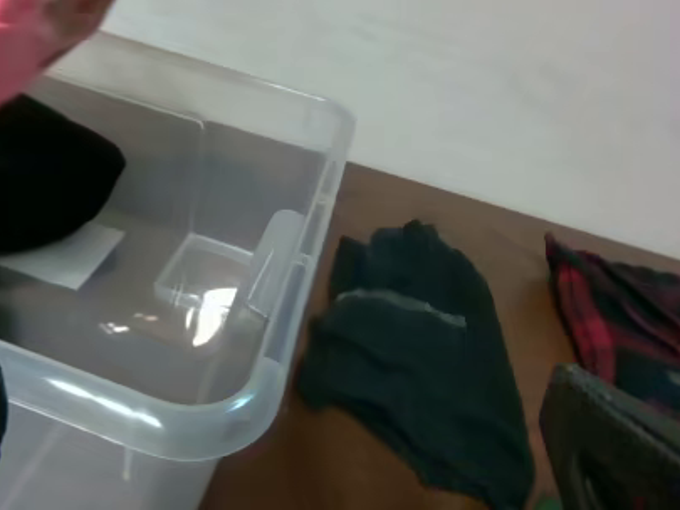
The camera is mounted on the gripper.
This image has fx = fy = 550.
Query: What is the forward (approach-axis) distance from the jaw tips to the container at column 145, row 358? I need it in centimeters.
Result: 17.1
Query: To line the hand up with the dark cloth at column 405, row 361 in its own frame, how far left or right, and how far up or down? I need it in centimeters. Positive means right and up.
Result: (+7.5, -14.0)
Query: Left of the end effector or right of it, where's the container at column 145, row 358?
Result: left
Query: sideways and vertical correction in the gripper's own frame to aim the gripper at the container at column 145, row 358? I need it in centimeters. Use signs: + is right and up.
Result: (-7.3, -13.4)
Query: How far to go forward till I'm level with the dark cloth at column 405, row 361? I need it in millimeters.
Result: 176
